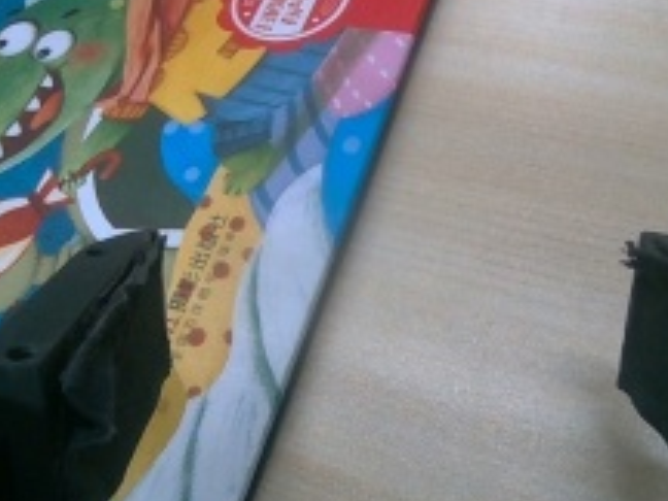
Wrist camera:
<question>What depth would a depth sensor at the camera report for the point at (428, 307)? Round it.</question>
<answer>13 cm</answer>
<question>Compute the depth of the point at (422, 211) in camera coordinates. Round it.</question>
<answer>14 cm</answer>
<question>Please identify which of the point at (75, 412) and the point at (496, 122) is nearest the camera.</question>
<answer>the point at (75, 412)</answer>
